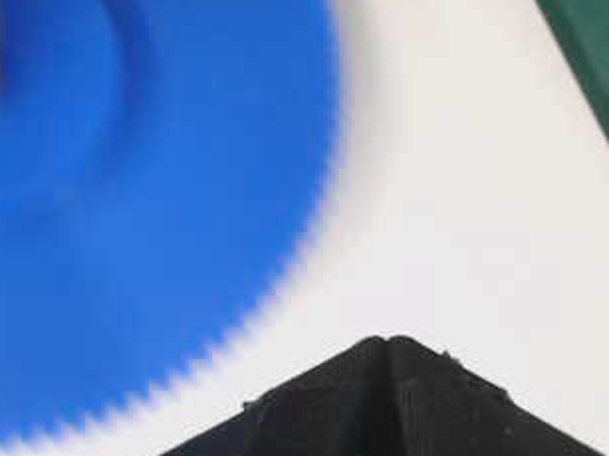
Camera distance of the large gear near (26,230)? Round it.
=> 28 centimetres
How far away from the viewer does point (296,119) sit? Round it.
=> 29 centimetres
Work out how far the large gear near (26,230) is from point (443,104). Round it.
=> 10 centimetres
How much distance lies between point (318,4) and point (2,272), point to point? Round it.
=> 9 centimetres
